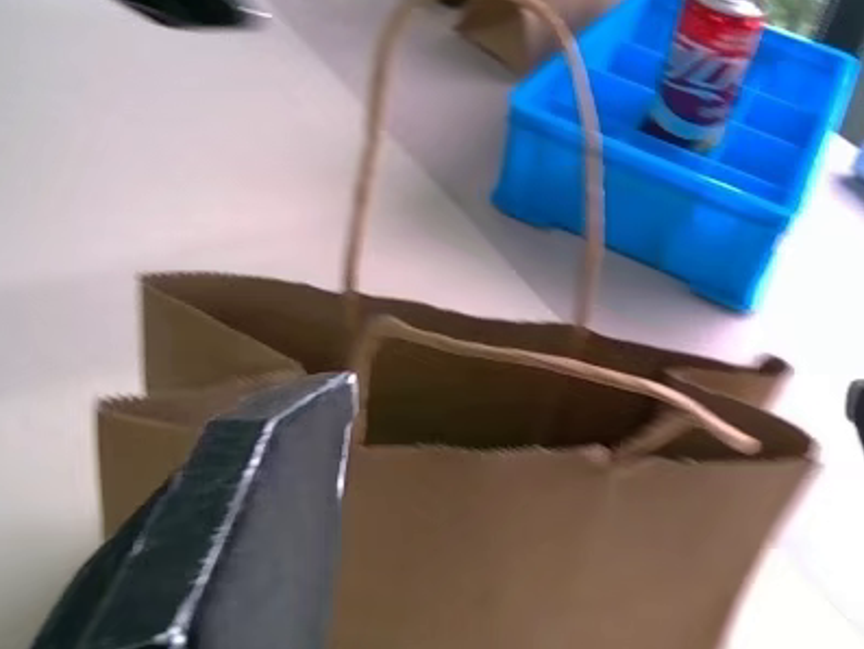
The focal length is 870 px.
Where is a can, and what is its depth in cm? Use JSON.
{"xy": [717, 33], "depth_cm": 52.0}
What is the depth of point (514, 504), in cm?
21.3
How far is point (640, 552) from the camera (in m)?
0.24
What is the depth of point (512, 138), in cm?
50.9
